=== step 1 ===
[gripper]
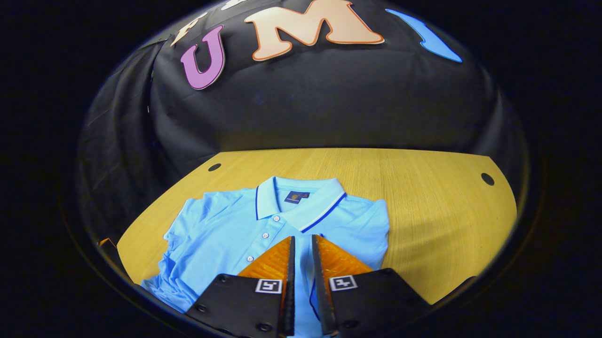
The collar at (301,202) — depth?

about 10.2 inches

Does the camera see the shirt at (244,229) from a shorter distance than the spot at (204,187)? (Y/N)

Y

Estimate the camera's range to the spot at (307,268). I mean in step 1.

about 5.7 inches

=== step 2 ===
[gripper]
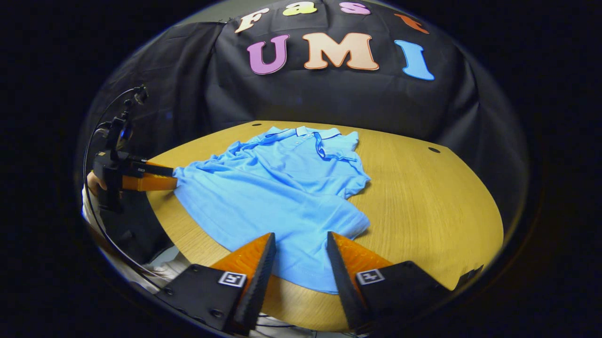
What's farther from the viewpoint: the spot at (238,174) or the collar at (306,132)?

the collar at (306,132)

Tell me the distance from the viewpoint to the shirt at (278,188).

about 9.1 inches

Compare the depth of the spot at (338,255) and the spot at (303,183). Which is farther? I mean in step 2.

the spot at (303,183)

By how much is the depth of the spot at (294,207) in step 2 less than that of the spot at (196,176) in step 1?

9.8 inches

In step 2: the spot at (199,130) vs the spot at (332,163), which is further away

the spot at (199,130)

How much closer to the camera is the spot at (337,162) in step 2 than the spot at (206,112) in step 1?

5.1 inches

